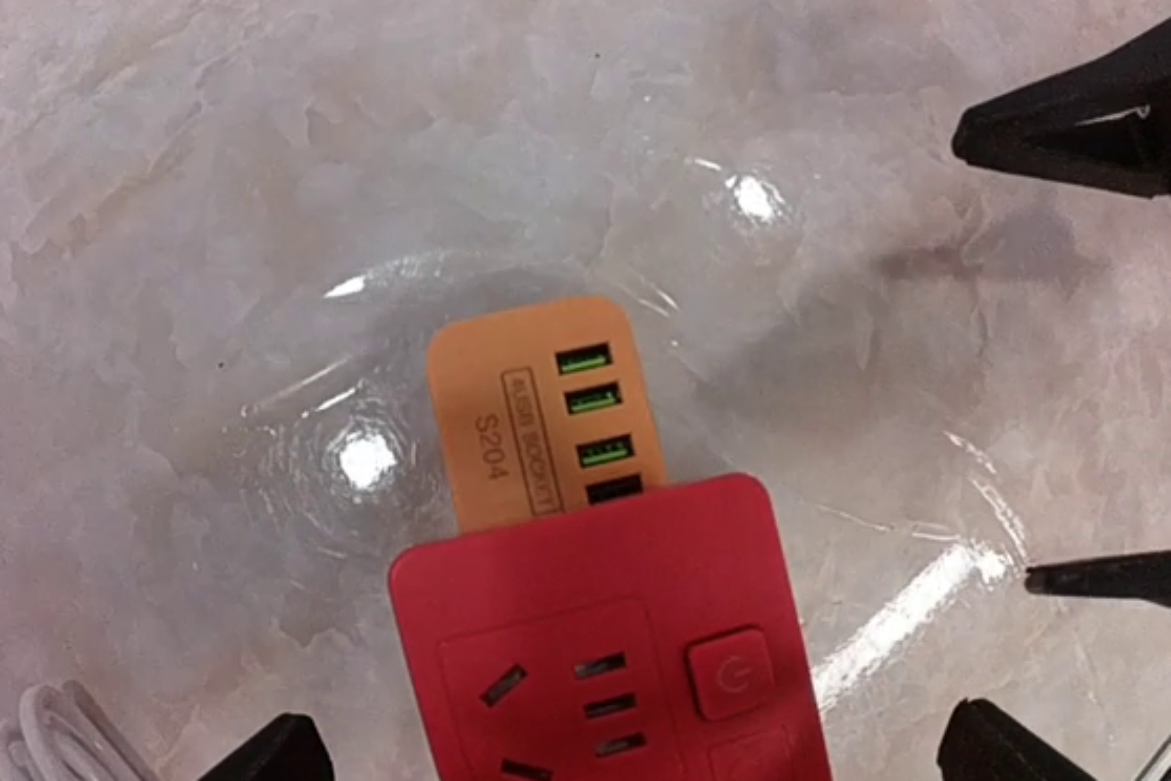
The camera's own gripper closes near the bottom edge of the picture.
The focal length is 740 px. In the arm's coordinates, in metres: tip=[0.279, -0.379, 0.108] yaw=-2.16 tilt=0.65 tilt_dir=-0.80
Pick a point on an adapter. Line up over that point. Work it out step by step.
Adapter: at (609, 660)
Going straight down, the gripper lands at: (625, 744)
Gap right in the image ≈ -0.003 m
Gap up in the image ≈ 0.013 m
Image right, in the arm's axes = (cos(yaw), sin(yaw)) = (cos(-2.16), sin(-2.16)) = (-0.556, -0.831)
Image up, in the arm's axes = (-sin(yaw), cos(yaw)) = (0.831, -0.556)
Move = gap right * image right + gap up * image up = -0.003 * (-0.556, -0.831) + 0.013 * (0.831, -0.556) = (0.012, -0.005) m
Goal = tip + move = (0.279, -0.379) + (0.012, -0.005) = (0.291, -0.384) m
Length of the move = sqrt(0.012^2 + (-0.005)^2) = 0.013 m
Lined up already (within 0.02 m)? 0.013 < 0.02, so yes
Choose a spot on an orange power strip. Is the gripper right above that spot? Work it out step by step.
Orange power strip: at (544, 418)
Going straight down, the gripper lands at: (625, 744)
Gap right in the image ≈ -0.008 m
Gap up in the image ≈ 0.057 m
Image right, in the arm's axes = (cos(yaw), sin(yaw)) = (cos(-2.16), sin(-2.16)) = (-0.556, -0.831)
Image up, in the arm's axes = (-sin(yaw), cos(yaw)) = (0.831, -0.556)
Move = gap right * image right + gap up * image up = -0.008 * (-0.556, -0.831) + 0.057 * (0.831, -0.556) = (0.052, -0.025) m
Goal = tip + move = (0.279, -0.379) + (0.052, -0.025) = (0.331, -0.404) m
Length of the move = sqrt(0.052^2 + (-0.025)^2) = 0.058 m
Lined up (within 0.02 m)? 0.058 >= 0.02, so no
